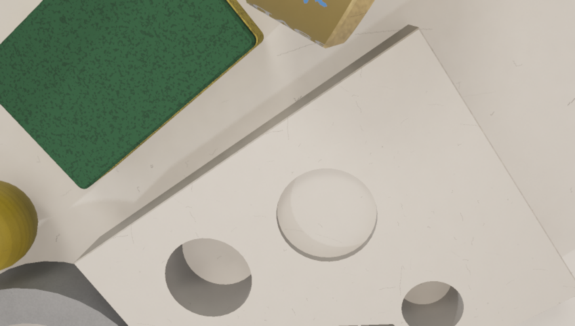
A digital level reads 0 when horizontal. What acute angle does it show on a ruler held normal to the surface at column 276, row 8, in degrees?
approx. 24 deg
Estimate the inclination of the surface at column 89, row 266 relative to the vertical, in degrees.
approx. 90 deg
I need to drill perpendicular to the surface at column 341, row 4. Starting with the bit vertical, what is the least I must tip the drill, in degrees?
approx. 46 deg
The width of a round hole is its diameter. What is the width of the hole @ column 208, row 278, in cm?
approx. 4 centimetres
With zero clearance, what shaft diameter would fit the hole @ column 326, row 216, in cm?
approx. 4 centimetres
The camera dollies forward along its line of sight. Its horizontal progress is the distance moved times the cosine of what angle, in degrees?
approx. 72 deg
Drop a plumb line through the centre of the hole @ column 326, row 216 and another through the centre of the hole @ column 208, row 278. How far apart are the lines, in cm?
approx. 6 centimetres
